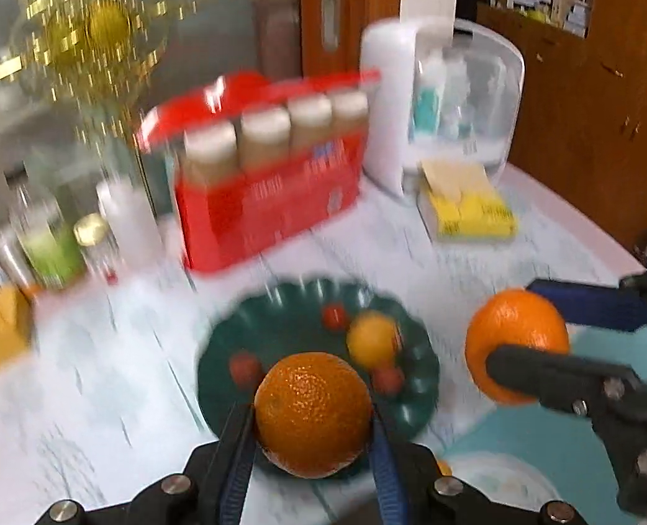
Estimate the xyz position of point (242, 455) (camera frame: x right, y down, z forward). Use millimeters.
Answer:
(-20, 48, 85)

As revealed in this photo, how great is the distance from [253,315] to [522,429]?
319 mm

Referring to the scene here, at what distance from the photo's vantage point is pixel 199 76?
52.5 cm

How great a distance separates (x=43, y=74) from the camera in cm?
37.8

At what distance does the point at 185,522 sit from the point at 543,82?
89.30 inches

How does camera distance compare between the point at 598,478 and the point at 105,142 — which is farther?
the point at 105,142

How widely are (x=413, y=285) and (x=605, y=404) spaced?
1.283 ft

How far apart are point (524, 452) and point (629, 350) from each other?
25.9cm

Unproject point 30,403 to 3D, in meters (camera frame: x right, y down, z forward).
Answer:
(-0.347, 0.153, 0.330)

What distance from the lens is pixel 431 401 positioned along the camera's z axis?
0.332 meters

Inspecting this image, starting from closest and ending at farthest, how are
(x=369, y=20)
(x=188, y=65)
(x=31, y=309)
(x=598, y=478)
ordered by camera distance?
(x=598, y=478)
(x=31, y=309)
(x=188, y=65)
(x=369, y=20)

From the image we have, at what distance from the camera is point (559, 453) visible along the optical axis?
1.008ft

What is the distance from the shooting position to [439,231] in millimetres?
520

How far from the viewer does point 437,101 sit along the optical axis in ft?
1.945

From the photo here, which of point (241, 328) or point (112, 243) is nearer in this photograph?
point (241, 328)

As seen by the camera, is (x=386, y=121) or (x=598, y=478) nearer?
(x=598, y=478)

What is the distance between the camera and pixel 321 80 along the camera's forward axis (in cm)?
43.8

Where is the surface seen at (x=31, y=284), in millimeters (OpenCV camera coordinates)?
(-419, 16, 435)

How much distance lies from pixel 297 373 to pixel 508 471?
1.032 feet

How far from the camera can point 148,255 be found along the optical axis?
496 millimetres

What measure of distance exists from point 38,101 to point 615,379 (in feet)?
2.114

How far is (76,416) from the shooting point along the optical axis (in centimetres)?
32.6

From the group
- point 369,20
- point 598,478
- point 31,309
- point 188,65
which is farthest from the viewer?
point 369,20
